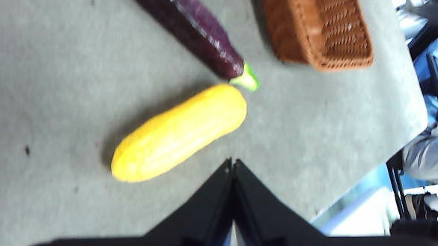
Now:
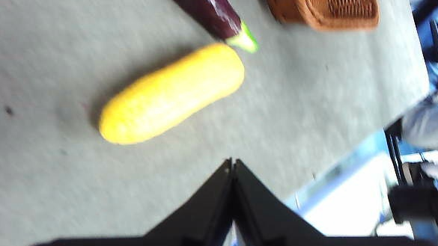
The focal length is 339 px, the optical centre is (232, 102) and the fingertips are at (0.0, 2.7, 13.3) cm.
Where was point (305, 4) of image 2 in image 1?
[307, 46]
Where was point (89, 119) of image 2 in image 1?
[101, 158]
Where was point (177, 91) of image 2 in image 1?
[183, 131]
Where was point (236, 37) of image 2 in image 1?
[239, 77]
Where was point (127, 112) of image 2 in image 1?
[137, 151]
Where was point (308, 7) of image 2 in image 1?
[309, 48]
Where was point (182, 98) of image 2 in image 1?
[189, 137]
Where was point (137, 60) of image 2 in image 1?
[147, 100]
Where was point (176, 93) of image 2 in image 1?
[183, 132]
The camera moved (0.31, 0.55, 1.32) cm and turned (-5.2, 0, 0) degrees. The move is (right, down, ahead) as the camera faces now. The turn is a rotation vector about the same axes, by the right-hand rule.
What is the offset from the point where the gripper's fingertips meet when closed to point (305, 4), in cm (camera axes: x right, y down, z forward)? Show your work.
In image 1: (307, 46)
Lens distortion: small, but the point shifts too little to triangulate reliably
Estimated depth ≈ 34.4 cm
Right of the camera = (x - centre x) · depth / focal length = (305 - 232) · 34.4 / 339 = 7.4 cm
Down from the camera = (y - centre y) · depth / focal length = (4 - 102) · 34.4 / 339 = -9.9 cm
From the fingertips = (right, down, depth) - fingertips = (7.4, -9.9, 34.4) - (0.0, 2.7, 13.3) = (7.4, -12.6, 21.1) cm
Is that point where the fingertips would close? no
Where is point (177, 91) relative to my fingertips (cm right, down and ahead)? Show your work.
In image 1: (183, 131)
Lens distortion: small
Corrected for the turn = (183, 131) rotated by (5.2, 0, 0) degrees = (183, 100)
Parallax in y = 100 - 91 = 9 px, too small to triangulate
Estimated depth ≈ 24.4 cm
Right of the camera = (x - centre x) · depth / focal length = (177 - 232) · 24.4 / 339 = -4.0 cm
Down from the camera = (y - centre y) · depth / focal length = (91 - 102) · 24.4 / 339 = -0.8 cm
From the fingertips = (right, down, depth) - fingertips = (-4.0, -0.8, 24.4) - (0.0, 2.7, 13.3) = (-4.0, -3.5, 11.1) cm
Is that point where the fingertips would close? no
